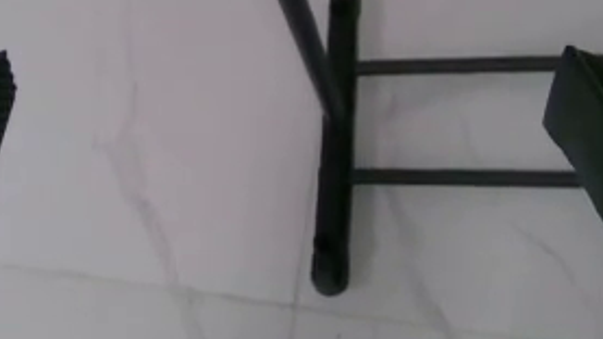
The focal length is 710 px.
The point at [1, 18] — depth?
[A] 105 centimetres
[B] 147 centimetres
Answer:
[A]
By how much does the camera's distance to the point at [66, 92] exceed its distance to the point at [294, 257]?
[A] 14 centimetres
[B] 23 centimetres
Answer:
[A]
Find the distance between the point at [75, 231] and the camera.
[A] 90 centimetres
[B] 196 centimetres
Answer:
[A]
